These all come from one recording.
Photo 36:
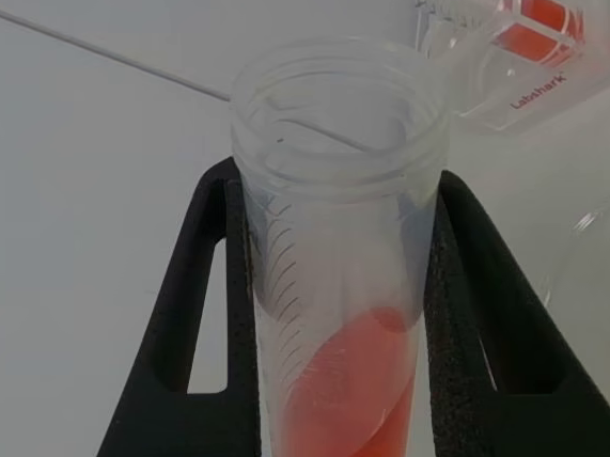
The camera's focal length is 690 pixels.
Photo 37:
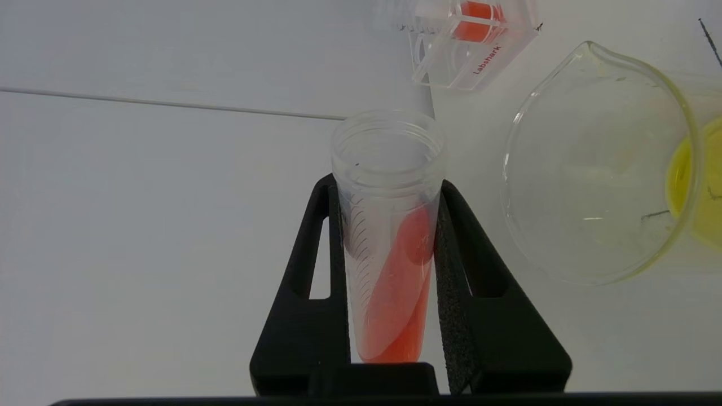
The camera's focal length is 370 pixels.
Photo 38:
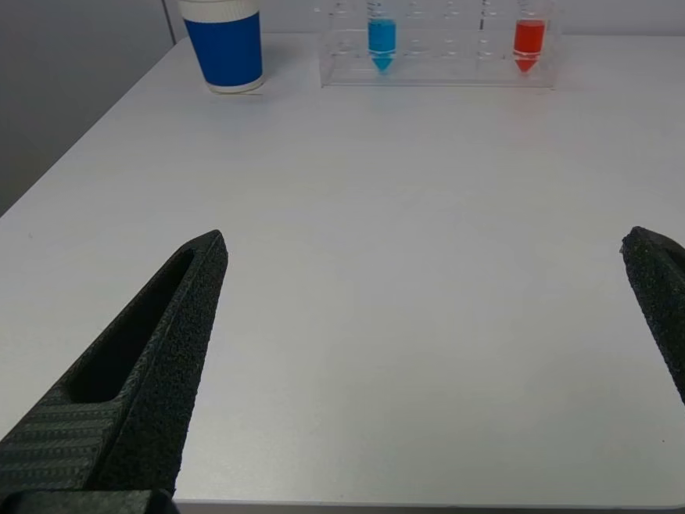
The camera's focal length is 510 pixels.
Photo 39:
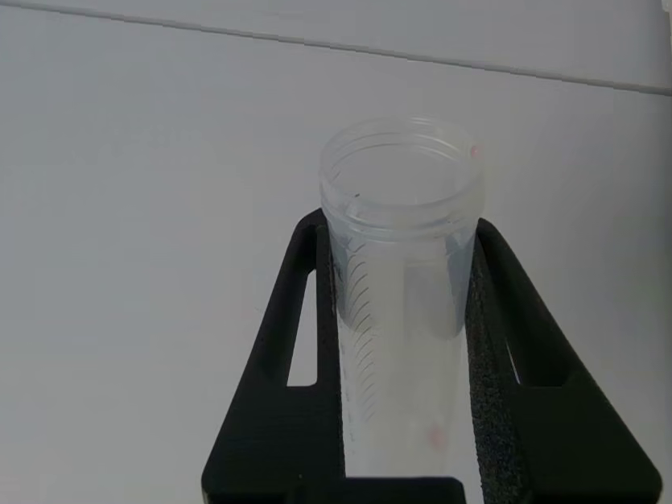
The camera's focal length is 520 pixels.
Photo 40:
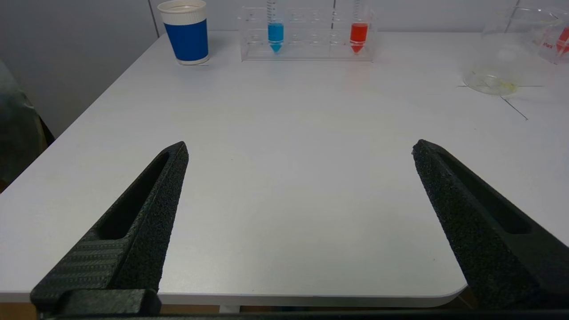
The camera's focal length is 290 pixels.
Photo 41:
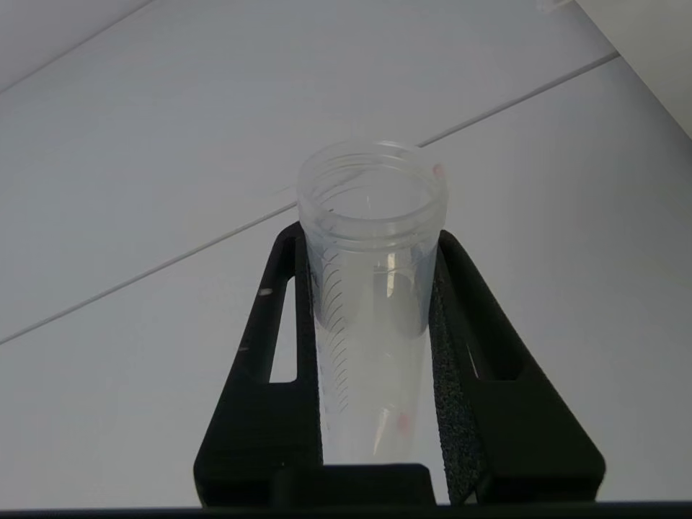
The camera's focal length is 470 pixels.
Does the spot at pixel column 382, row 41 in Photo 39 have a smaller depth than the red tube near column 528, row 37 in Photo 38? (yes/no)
Yes.
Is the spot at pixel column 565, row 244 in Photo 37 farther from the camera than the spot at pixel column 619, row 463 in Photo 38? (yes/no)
Yes.
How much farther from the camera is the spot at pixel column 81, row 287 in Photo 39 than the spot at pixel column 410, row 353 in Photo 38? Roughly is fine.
9 cm.
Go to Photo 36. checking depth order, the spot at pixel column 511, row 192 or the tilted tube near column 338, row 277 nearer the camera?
The tilted tube near column 338, row 277.
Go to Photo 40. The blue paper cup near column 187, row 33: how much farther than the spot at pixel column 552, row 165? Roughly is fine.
16 cm.
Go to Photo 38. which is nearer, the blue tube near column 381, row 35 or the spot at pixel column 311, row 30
The blue tube near column 381, row 35.
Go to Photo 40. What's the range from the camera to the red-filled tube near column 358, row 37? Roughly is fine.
51 cm.
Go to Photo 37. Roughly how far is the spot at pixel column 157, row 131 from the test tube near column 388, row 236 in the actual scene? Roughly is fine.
35 cm.
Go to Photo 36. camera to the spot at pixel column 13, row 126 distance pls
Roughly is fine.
39 cm.
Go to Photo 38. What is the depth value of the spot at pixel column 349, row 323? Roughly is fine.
28 cm.
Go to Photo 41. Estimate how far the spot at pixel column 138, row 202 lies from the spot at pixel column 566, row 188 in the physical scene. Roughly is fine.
41 cm.
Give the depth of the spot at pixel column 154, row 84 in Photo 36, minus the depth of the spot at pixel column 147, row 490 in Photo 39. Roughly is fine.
10 cm.
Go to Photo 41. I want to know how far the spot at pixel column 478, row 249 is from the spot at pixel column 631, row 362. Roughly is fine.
12 cm.
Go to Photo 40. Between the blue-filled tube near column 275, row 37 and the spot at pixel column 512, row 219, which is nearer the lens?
The spot at pixel column 512, row 219.
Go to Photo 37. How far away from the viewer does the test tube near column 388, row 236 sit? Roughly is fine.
11 cm.
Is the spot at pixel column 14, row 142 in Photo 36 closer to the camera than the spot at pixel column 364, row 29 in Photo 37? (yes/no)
Yes.
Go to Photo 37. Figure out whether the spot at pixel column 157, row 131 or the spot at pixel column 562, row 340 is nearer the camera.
The spot at pixel column 562, row 340.
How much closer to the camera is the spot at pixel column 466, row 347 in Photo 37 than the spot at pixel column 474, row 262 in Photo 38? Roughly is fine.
24 cm.
